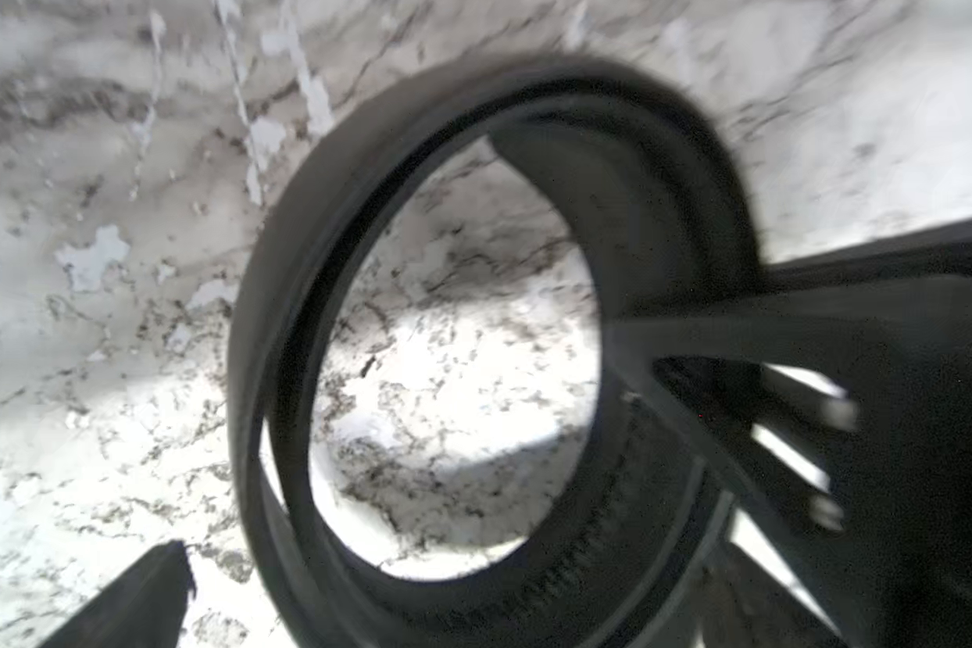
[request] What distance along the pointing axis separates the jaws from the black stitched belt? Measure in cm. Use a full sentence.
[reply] The fingertips would draw even with the black stitched belt after a forward move of 5 centimeters.
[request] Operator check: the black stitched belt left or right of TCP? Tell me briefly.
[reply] The black stitched belt lies to the gripper's right.
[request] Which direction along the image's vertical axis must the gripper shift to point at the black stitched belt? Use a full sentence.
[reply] For pointing at the black stitched belt, the required shift in the wrist image is up.
